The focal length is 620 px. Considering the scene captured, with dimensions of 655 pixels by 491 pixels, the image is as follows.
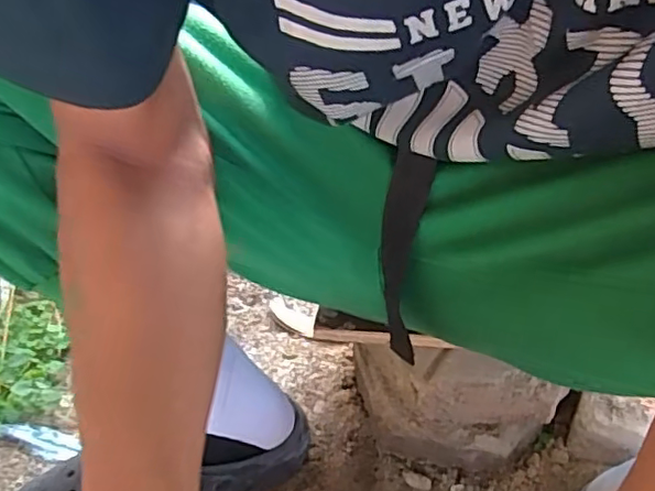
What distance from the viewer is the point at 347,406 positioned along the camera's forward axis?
24.62 inches

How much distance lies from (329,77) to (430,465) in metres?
0.41

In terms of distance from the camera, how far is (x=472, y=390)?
49.8 cm

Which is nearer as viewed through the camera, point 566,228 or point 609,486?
point 566,228

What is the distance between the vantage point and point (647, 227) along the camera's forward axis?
10.31 inches

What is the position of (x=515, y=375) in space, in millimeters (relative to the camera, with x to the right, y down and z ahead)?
(159, 109, 492)

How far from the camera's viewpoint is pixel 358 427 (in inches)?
23.73

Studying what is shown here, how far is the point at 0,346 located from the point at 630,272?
0.61 metres

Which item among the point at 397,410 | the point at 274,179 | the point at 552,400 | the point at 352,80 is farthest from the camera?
the point at 397,410

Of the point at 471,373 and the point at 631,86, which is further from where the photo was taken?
the point at 471,373

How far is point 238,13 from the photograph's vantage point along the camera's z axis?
0.27m

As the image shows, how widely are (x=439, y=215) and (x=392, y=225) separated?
3.1 cm

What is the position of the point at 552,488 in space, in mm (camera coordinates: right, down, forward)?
(206, 222, 523)

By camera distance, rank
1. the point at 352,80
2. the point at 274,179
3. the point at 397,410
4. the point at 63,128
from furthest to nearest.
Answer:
the point at 397,410
the point at 274,179
the point at 63,128
the point at 352,80

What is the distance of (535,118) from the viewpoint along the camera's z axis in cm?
24.6

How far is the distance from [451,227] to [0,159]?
0.28 metres

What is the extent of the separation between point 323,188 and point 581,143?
19.5 centimetres

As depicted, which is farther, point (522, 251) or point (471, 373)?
point (471, 373)

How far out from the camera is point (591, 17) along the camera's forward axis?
21.8 cm

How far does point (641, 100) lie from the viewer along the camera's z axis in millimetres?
200

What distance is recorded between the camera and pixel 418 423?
541 millimetres

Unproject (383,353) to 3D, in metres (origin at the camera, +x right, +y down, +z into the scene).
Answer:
(0.055, 0.101, 0.564)
